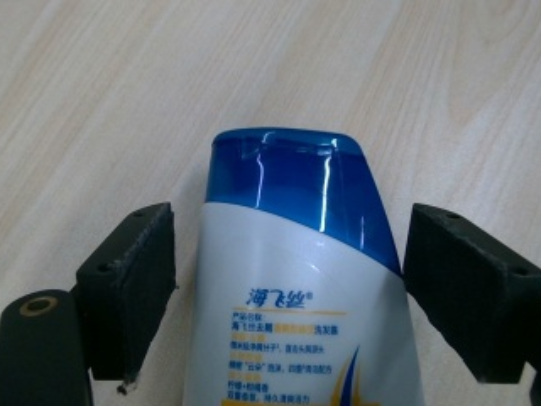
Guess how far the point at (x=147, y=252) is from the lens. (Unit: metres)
Close to 0.076 m.
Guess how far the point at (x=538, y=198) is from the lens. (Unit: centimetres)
That's 12.8 cm.
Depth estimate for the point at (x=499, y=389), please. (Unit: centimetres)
Roughly 10.1 cm from the viewpoint.
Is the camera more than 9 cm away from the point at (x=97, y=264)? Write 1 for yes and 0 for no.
0
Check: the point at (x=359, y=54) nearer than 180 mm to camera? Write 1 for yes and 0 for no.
1
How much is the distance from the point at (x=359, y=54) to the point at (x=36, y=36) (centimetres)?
~12.4 cm
